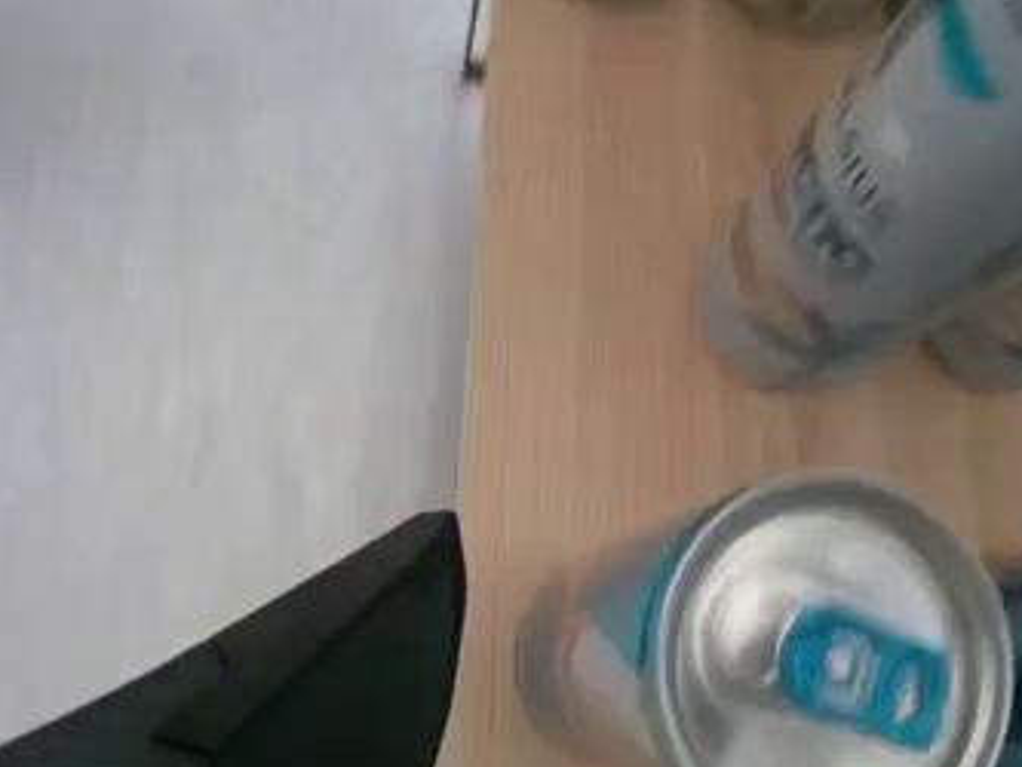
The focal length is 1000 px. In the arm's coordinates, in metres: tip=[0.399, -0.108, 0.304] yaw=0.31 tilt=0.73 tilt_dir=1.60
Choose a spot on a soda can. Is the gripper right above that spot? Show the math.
Soda can: at (771, 658)
Spot straight below the gripper: (682, 598)
Offset right in the picture ≈ 0.013 m
Offset up in the picture ≈ -0.007 m
Picture right, in the arm's axes = (cos(yaw), sin(yaw)) = (cos(0.31), sin(0.31)) = (0.952, 0.305)
Picture up, in the arm's axes = (-sin(yaw), cos(yaw)) = (-0.305, 0.952)
Move = offset right × picture right + offset up × picture up = 0.013 × (0.952, 0.305) + (-0.007) × (-0.305, 0.952) = (0.015, -0.003) m
Target = tip + move = (0.399, -0.108) + (0.015, -0.003) = (0.414, -0.111) m
Length of the move = √(0.015² + (-0.003)²) = 0.015 m
Lined up (within 0.02 m)? 0.015 < 0.02, so yes
